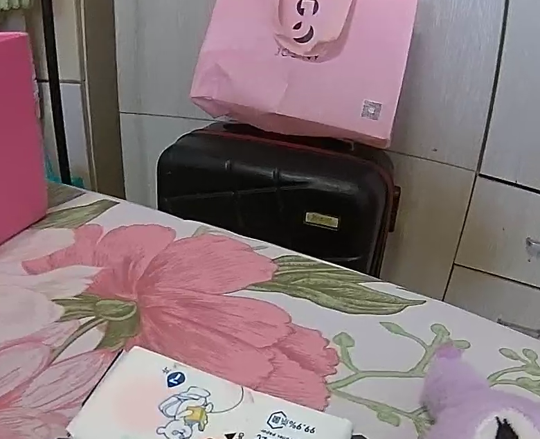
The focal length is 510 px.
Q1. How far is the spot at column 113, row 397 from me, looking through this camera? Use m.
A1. 0.129 meters from the camera.

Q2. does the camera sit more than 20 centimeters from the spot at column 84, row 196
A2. Yes.

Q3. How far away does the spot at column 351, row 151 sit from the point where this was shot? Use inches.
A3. That's 31.5 inches.

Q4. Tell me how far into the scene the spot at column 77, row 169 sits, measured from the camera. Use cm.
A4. Depth: 124.2 centimeters.

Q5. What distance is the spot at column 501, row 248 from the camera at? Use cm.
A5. It's roughly 90.6 centimeters from the lens.

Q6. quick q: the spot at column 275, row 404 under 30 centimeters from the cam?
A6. Yes.

